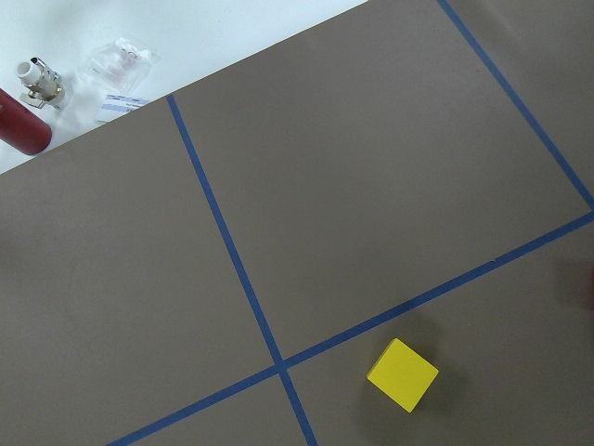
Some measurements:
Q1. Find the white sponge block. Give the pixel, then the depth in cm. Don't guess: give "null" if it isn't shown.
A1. null

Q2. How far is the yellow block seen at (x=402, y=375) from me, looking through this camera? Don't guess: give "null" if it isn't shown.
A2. In this image, the depth of the yellow block seen at (x=402, y=375) is roughly 42.4cm.

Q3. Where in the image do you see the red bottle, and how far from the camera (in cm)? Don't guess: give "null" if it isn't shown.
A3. (x=23, y=135), 69.9cm

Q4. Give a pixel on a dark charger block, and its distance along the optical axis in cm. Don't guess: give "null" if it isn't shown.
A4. null

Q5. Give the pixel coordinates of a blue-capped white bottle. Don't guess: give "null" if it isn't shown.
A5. null

